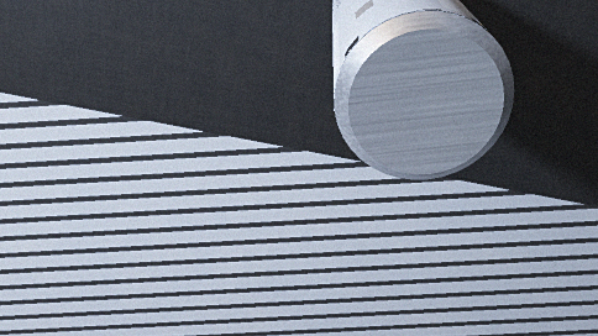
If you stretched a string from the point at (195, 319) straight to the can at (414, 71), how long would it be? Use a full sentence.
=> As the crow flies, the point at (195, 319) to the can at (414, 71) is 0.27 m.
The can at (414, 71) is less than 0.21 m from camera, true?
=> Yep
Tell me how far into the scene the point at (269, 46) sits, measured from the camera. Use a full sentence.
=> Relative to the camera, the point at (269, 46) sits at a depth of 0.30 m.
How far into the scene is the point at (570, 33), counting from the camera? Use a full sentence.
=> Measured from the camera, the point at (570, 33) is 0.29 m away.
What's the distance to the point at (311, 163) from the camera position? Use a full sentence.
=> The depth of the point at (311, 163) is 0.33 m.
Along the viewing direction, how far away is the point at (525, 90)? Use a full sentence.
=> In this image, the depth of the point at (525, 90) is roughly 0.30 m.
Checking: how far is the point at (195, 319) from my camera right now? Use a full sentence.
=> The point at (195, 319) has a depth from the camera of 0.39 m.
